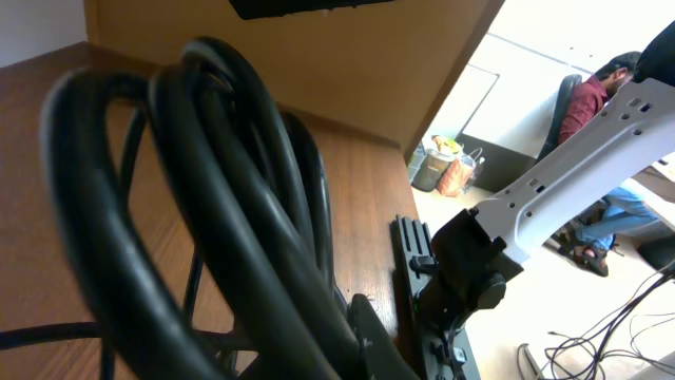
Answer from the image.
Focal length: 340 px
> What depth would a depth sensor at the camera report for the spot at [483, 168]?
Looks like 2.57 metres.
> Tell me the distance from the camera to the spot at [612, 280].
Maybe 2.31 metres.
> is the spot at [608, 317] closer than 0.9 metres to the camera
(Y/N)
N
